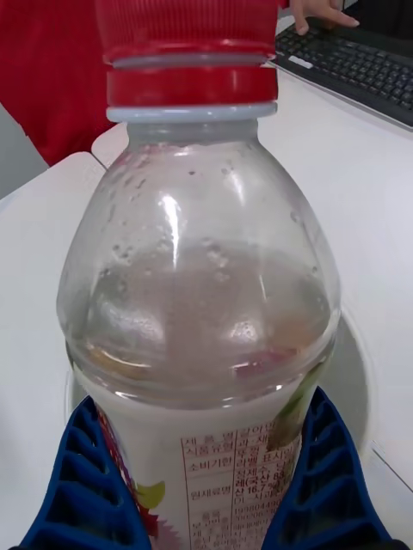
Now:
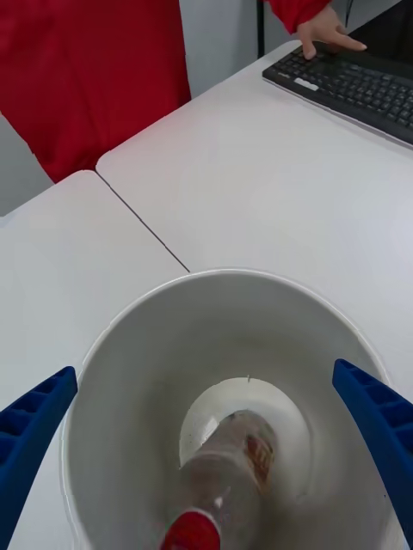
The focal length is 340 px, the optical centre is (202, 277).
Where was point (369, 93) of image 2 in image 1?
[362, 70]
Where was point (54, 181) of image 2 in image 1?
[49, 164]
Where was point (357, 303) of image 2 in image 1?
[346, 279]
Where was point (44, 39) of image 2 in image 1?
[34, 17]
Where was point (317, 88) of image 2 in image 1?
[311, 65]
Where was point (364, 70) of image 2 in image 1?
[359, 47]
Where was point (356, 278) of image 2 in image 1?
[345, 255]
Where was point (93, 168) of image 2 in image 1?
[88, 150]
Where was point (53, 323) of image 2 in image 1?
[53, 302]
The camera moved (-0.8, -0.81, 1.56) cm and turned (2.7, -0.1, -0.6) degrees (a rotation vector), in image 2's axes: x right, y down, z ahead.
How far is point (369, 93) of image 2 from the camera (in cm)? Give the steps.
Match in image 1: (362, 70)
Lens distortion: too large to triangulate
Estimated depth ≈ 65.8 cm
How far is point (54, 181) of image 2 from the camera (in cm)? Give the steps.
Match in image 1: (49, 164)
Lens distortion: small
Corrected for the turn = (49, 164) rotated by (-2.7, 0.1, 0.6) degrees = (53, 180)
Shift in x = 53 - 54 = -1 px, too small to triangulate
Estimated depth ≈ 79.7 cm
